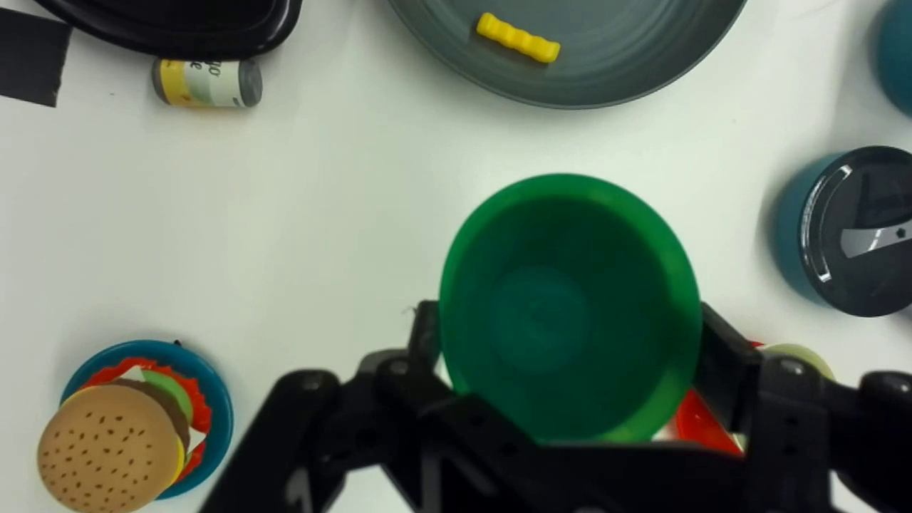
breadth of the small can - 26 mm
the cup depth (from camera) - 186 mm
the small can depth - 292 mm
